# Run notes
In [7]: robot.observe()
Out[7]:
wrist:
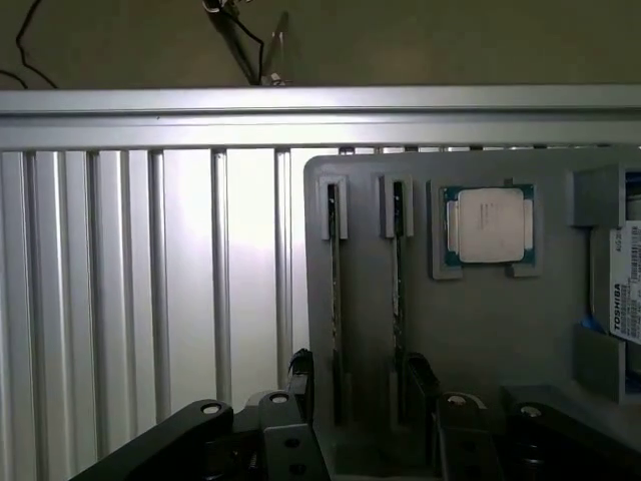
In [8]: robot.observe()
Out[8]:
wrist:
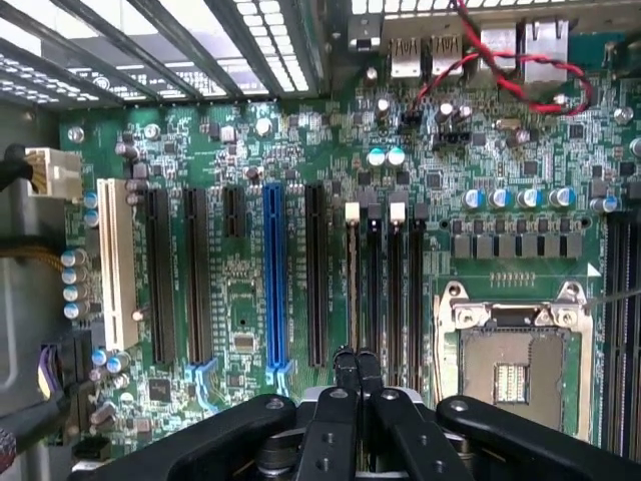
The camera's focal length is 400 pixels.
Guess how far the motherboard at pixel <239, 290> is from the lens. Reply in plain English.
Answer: Around 0.205 metres.
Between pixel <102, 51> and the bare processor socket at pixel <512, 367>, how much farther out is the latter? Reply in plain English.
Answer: I'd say 0.054 metres.
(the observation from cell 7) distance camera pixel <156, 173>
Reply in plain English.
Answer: Depth: 0.247 metres.
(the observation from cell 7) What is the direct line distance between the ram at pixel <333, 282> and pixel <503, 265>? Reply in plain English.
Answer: Just about 0.102 metres.
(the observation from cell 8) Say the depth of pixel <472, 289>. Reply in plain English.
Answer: The depth is 0.194 metres.
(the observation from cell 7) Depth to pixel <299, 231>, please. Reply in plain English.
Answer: The camera is 0.244 metres from pixel <299, 231>.
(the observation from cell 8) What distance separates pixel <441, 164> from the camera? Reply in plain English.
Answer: I'd estimate 0.192 metres.
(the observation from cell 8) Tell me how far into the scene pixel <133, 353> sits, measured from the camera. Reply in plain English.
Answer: Pixel <133, 353> sits about 0.212 metres away.
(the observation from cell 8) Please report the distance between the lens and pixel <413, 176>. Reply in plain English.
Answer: I'd estimate 0.194 metres.
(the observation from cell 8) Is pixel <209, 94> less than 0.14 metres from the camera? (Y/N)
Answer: N
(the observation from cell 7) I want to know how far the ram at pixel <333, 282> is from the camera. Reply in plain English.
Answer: About 0.229 metres from the camera.
